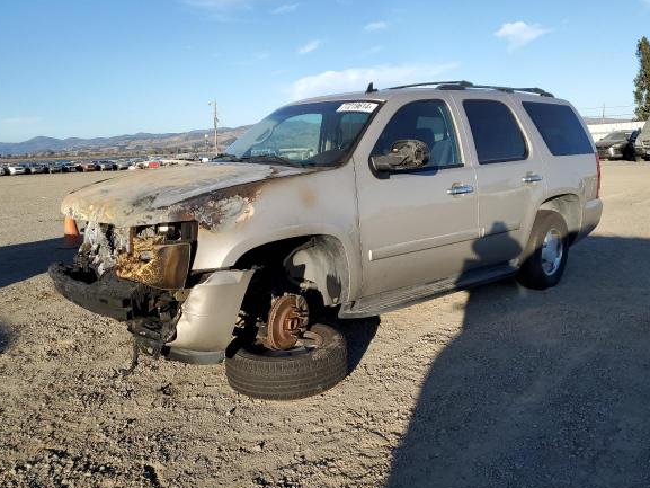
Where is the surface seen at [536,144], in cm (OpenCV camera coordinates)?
(204, -95, 533)

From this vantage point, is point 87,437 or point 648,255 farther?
point 648,255

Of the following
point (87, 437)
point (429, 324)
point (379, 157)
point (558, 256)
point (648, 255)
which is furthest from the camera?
point (648, 255)

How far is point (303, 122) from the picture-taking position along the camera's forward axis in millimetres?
4649

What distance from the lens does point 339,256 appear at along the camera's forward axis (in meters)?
3.75

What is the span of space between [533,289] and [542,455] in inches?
123

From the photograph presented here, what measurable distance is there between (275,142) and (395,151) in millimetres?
1096

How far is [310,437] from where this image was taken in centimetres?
307

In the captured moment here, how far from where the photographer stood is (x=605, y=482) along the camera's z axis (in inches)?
102

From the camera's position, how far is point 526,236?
17.2ft

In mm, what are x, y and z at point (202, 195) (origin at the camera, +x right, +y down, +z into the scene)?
(-702, -277, 3160)

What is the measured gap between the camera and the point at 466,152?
4637 millimetres

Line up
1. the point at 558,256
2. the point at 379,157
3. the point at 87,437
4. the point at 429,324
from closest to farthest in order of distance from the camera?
the point at 87,437, the point at 379,157, the point at 429,324, the point at 558,256

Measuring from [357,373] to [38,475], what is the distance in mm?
2026

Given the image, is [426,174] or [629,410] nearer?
[629,410]

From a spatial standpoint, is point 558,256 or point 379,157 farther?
point 558,256

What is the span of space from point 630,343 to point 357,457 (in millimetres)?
2635

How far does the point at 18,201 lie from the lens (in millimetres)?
16619

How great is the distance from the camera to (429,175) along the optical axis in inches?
168

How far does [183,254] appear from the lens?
3.05 metres

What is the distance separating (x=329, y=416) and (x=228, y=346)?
78 centimetres

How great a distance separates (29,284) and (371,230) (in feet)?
14.2

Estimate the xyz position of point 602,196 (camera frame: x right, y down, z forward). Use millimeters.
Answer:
(6923, -1182, 13804)
